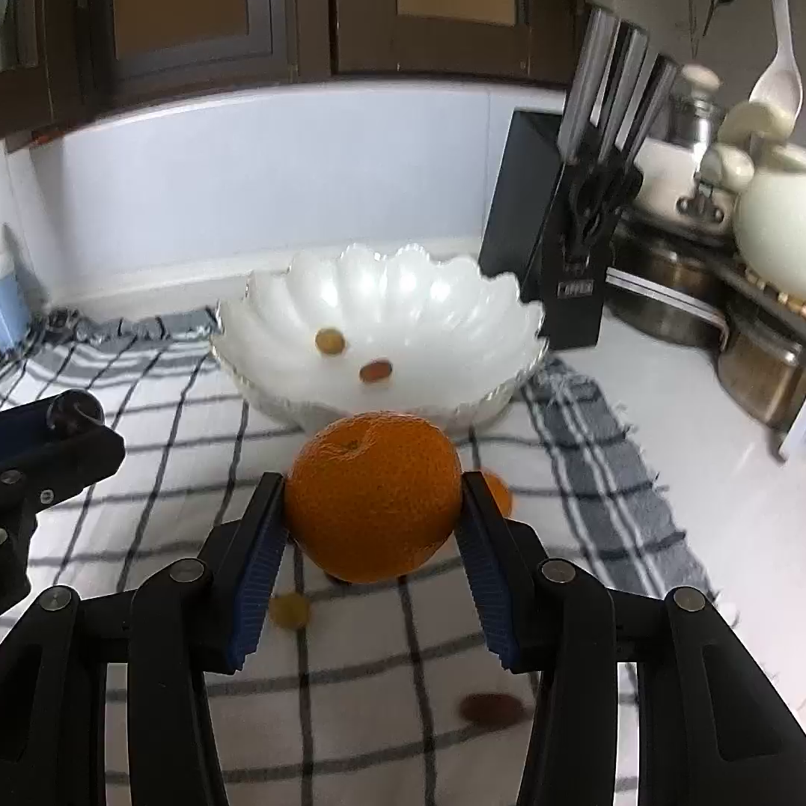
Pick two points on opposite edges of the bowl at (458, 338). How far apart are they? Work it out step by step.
Real size ≈ 27.2 cm
Opposite edges: (212, 337), (539, 337)
Size in the image = 539 − 212 = 327 px
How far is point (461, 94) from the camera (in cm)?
46.8
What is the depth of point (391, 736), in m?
0.170
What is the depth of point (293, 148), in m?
0.474
